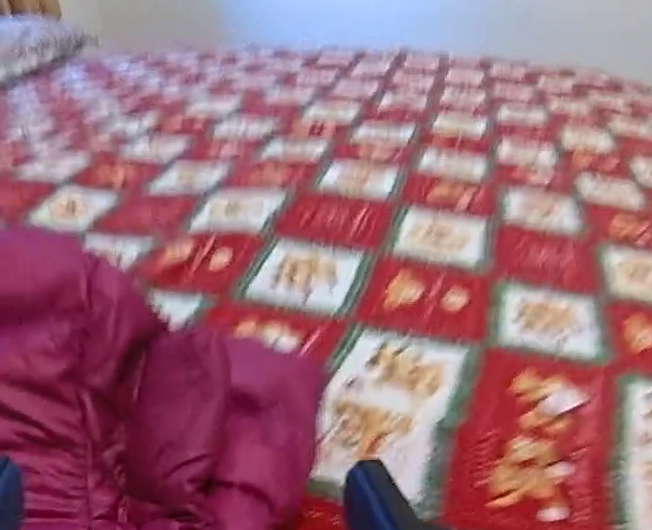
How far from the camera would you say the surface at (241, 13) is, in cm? Around 222.0 cm.
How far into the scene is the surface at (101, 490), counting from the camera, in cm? It's roughly 19.8 cm from the lens.
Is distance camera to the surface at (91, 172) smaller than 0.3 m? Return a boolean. false
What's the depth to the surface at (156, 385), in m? Somewhere near 0.232 m.
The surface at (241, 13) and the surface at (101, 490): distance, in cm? Roughly 231.5 cm in a straight line.
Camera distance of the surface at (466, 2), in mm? I'd say 2065 mm.
